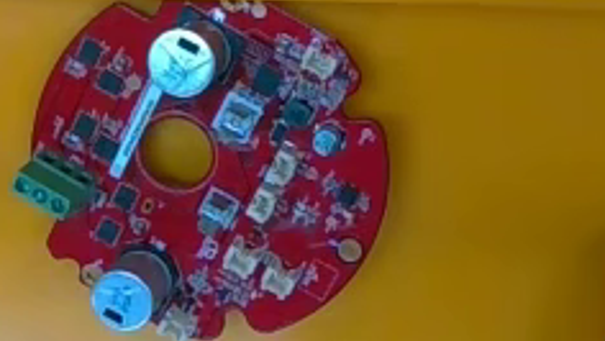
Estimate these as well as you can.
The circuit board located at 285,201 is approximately 92 mm in width.
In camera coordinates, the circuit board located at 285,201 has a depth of 254 mm.
